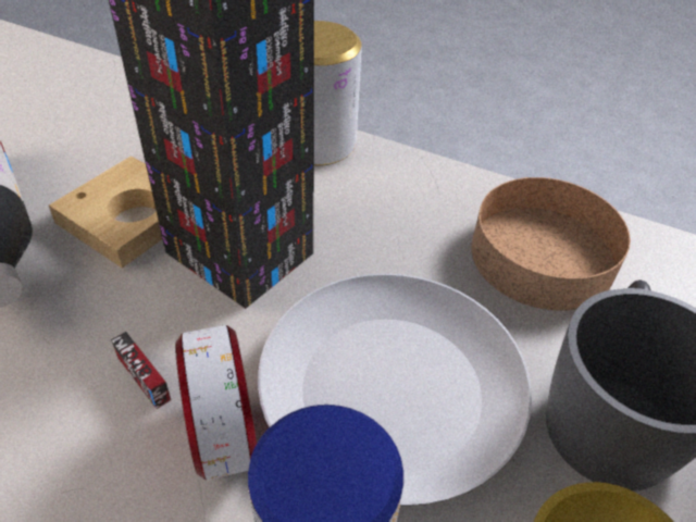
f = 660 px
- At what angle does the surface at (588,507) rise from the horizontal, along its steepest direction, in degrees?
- ~57 deg.
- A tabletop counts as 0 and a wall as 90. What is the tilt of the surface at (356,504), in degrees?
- ~0 deg.
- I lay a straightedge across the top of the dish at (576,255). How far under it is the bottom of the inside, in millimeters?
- ~33 millimeters.
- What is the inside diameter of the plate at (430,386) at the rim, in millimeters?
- ~175 millimeters.
